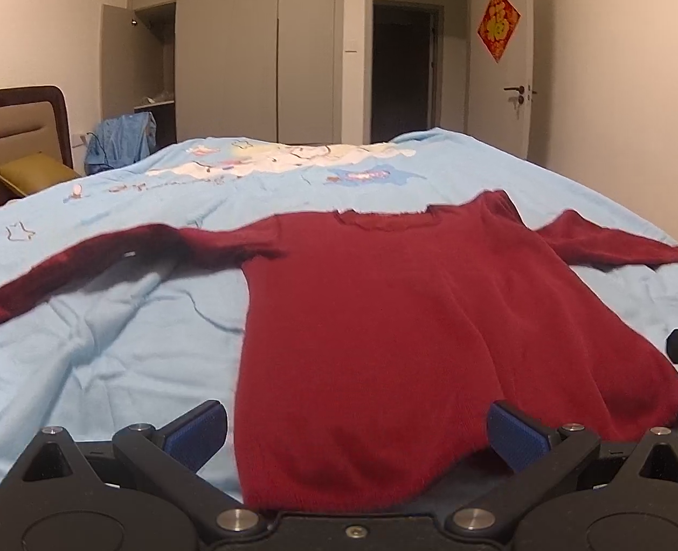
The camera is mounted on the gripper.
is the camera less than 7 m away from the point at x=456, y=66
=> yes
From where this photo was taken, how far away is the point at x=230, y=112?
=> approx. 2.91 m
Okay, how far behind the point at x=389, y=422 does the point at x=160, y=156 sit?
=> approx. 1.30 m
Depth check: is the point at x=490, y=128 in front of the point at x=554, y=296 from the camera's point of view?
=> no
